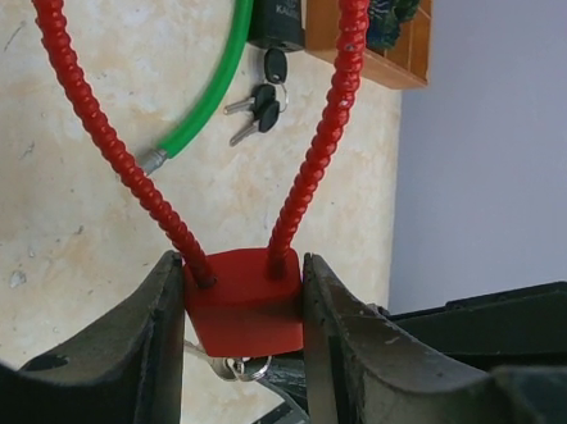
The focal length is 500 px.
[request] How much farther than point (318, 145) is point (298, 132) from the camera in inches? Reply in plain English.
[reply] About 14.7 inches.
[request] Which of the two, point (326, 406) or point (323, 192), is further from the camera? Reply in plain English.
[reply] Point (323, 192), I'd say.
[request] Find the depth of point (499, 246). Report lengths in inches. Reply in plain English.
[reply] 29.0 inches or so.
[request] Need depth of point (363, 422) from the camera. Report lengths in inches. Reply in plain English.
[reply] Estimated at 2.5 inches.
[request] How far away from the viewer does point (453, 295) sit in inches? Reply in plain English.
[reply] It's about 30.2 inches away.
